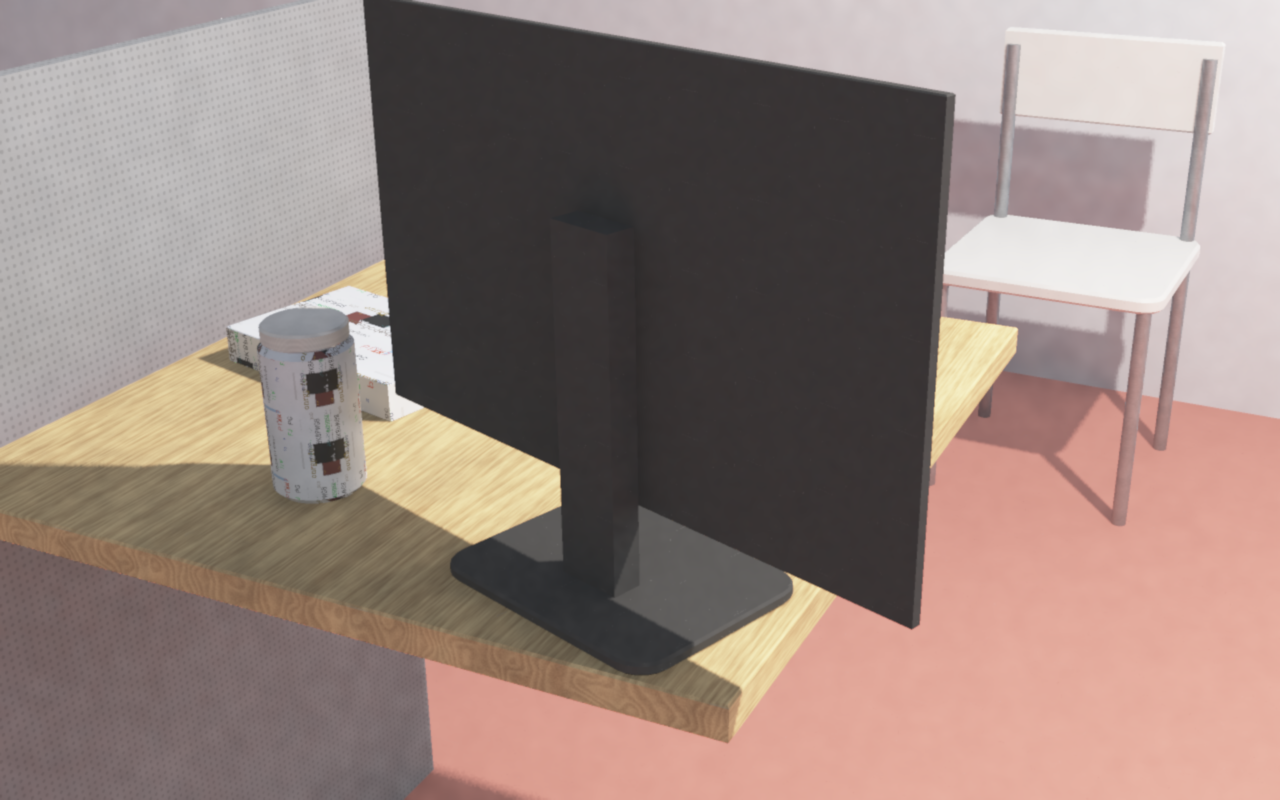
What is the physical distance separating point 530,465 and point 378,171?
0.286 meters

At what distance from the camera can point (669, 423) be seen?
3.430ft

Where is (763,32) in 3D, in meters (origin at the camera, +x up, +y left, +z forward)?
(0.872, -0.293, 3.664)

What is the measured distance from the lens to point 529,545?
117.6 cm

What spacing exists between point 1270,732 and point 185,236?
5.712 feet

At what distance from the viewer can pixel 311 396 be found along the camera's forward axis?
122.4cm

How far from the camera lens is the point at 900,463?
0.906 m

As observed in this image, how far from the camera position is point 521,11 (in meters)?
3.964

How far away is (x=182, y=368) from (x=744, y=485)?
0.756m

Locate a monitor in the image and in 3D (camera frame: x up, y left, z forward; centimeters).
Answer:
(667, 315), at (5.6, -1.8, 101.6)

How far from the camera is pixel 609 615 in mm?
1081

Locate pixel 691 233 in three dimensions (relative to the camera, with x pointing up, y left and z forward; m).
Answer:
(0.105, -0.033, 0.977)

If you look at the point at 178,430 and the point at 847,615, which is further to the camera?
the point at 847,615

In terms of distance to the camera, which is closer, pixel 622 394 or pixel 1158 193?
pixel 622 394

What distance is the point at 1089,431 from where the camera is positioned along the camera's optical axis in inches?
132.00

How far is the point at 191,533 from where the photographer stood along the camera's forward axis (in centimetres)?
122.3

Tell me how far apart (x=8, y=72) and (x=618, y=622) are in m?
0.784

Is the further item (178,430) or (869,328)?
(178,430)
